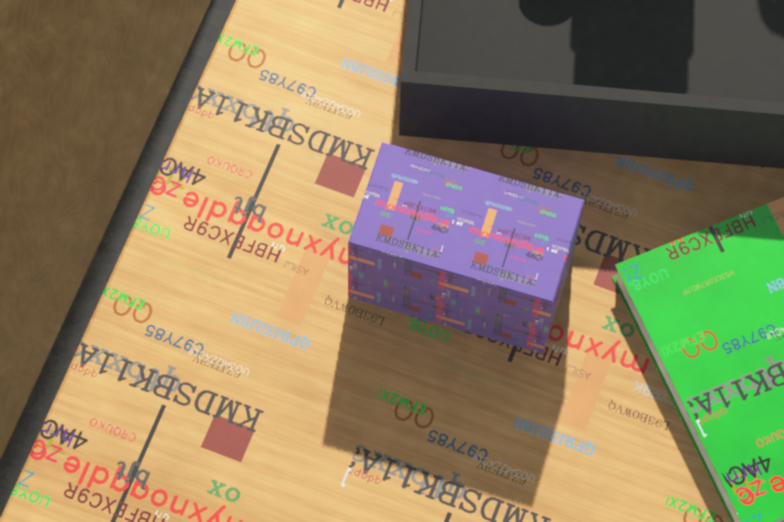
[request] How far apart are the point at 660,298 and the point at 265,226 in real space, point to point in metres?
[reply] 0.2
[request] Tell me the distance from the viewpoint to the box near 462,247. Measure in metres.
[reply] 1.5
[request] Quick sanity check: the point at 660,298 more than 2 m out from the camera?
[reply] No
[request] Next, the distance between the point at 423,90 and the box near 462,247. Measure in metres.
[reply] 0.1
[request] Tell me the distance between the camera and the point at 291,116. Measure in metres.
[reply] 1.6
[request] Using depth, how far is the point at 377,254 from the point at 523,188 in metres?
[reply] 0.1
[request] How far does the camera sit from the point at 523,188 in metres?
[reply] 1.5
